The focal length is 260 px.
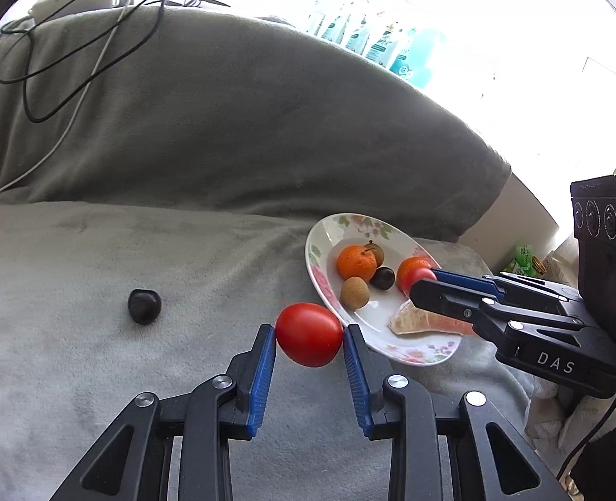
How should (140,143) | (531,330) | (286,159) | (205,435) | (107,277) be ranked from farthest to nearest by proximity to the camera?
(286,159), (140,143), (107,277), (531,330), (205,435)

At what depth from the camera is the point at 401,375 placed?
78 millimetres

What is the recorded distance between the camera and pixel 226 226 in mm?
244

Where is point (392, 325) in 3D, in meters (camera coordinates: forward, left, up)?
(0.225, -0.077, -0.068)

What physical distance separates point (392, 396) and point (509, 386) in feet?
0.918

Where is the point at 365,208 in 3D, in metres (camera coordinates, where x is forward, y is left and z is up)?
(0.353, -0.079, 0.058)

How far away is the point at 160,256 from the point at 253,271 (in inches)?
3.16

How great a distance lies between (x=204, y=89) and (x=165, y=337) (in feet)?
0.681

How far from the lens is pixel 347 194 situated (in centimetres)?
32.9

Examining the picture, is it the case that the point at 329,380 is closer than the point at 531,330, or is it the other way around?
the point at 531,330

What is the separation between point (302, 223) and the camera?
0.291 metres

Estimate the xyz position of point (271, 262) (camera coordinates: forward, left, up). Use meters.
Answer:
(0.232, 0.033, -0.010)

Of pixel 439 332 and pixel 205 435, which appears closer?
pixel 205 435

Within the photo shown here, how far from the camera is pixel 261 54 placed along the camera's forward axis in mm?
186

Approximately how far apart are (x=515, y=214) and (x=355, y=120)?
508 millimetres

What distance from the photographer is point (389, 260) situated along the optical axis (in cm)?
29.1

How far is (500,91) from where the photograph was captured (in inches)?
38.95

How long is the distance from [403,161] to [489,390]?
11.63 inches

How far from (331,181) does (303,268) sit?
123 millimetres

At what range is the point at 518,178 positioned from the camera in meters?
0.405

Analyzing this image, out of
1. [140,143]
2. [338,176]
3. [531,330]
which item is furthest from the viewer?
[338,176]

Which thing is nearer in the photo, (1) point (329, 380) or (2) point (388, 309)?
(1) point (329, 380)

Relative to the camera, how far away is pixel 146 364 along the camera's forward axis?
0.130m
